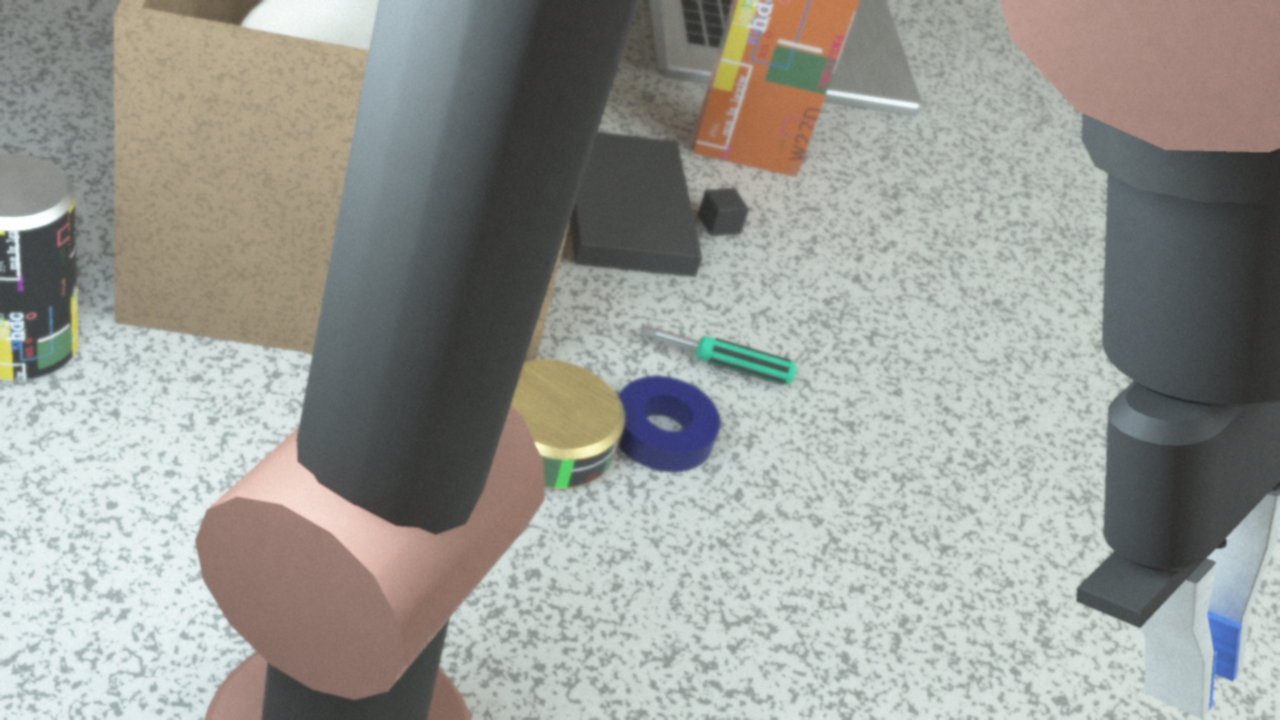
Question: Tell me the distance from the viewpoint to the box near (635, 208). Use a full sentence.
Answer: The z-distance from the camera to the box near (635, 208) is 1.144 m.

Question: Out of pixel (406, 701) and the screwdriver near (731, 356), which is closer in? Use a full sentence.
Answer: Of pixel (406, 701) and the screwdriver near (731, 356), nearest the camera position is pixel (406, 701).

Question: the depth at pixel (682, 46)? Use a full sentence.
Answer: The distance from the camera to pixel (682, 46) is 1.344 m.

Question: How far off is the can near (569, 420) from whoever took this picture? Use a full sentence.
Answer: The distance from the camera to the can near (569, 420) is 0.947 m.

Question: How far does the camera sit from pixel (735, 75)? Use a full sentence.
Answer: Pixel (735, 75) lies at roughly 1.199 m from the camera.

Question: What's the distance to pixel (1249, 476) from the camera position? Use a full sentence.
Answer: Pixel (1249, 476) lies at roughly 0.439 m from the camera.

Question: Pixel (759, 196) nearer to the lens than pixel (226, 182)? Return a boolean.
Answer: False

